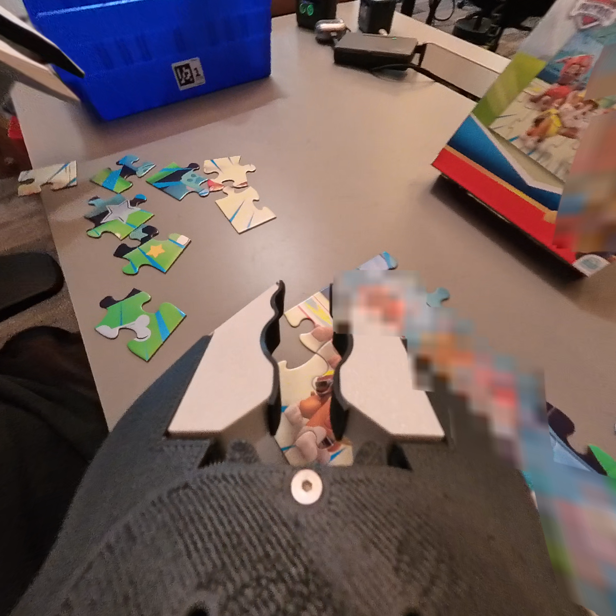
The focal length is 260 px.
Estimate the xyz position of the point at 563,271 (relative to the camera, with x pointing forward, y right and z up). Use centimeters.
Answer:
(24.5, 24.2, 3.4)

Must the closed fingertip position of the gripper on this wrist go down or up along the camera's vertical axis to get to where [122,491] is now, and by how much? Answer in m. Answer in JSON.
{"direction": "down", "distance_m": 0.052}

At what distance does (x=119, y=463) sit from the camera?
0.186 ft

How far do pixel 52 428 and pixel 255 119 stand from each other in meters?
0.408

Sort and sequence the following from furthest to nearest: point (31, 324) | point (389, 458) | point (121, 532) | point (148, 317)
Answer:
point (31, 324), point (148, 317), point (389, 458), point (121, 532)

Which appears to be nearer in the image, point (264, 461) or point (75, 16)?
point (264, 461)

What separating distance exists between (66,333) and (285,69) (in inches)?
20.39

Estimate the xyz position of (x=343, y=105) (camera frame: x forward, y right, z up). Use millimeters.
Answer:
(386, 53, 302)

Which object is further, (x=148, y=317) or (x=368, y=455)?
(x=148, y=317)

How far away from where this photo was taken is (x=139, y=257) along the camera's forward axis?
0.245 metres

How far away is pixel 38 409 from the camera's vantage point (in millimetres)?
185

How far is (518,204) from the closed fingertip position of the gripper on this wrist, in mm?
228

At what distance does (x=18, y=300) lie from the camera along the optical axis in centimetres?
27.0

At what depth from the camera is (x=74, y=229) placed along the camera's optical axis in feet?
0.860

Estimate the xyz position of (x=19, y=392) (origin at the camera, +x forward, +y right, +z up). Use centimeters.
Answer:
(19.3, -21.6, -6.3)

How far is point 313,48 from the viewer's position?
48.2 cm

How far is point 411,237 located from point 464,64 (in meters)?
0.445

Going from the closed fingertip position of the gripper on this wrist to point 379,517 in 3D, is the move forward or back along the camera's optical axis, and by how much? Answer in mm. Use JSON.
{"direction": "back", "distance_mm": 107}

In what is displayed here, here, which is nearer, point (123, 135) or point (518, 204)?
point (518, 204)

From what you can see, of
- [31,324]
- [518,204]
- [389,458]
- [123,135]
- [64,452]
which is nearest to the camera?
[389,458]

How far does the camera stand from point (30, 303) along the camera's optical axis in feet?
0.918

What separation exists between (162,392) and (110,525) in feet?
0.098

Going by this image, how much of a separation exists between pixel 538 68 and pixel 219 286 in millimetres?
331

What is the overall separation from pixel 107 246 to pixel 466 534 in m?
0.321

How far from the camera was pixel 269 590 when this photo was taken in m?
0.038

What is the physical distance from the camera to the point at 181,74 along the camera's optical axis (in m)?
0.359

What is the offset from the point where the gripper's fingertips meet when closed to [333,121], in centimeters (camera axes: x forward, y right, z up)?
(21.3, 3.6, 24.9)
